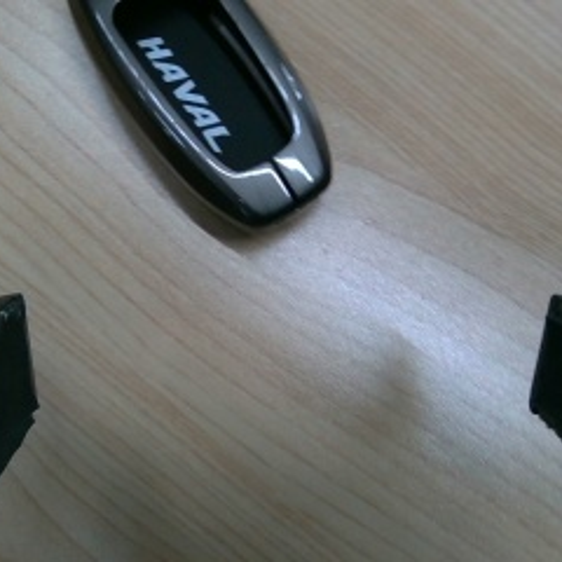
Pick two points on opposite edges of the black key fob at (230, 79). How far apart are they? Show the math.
Actual size ≈ 3.8 cm
Edges: (149, 126), (279, 52)
Apparent size = sqrt((279 - 149)^2 + (126 - 52)^2) = 150 px
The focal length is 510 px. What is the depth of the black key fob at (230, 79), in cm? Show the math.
Depth = focal length * actual size / apparent size = 510 * 3.8 / 150 = 12.9 cm
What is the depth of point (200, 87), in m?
0.13
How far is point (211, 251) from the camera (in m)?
0.13
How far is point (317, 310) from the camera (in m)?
0.13
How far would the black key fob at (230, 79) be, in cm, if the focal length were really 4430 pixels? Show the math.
Depth = focal length * actual size / apparent size = 4430 * 3.8 / 150 = 112.2 cm
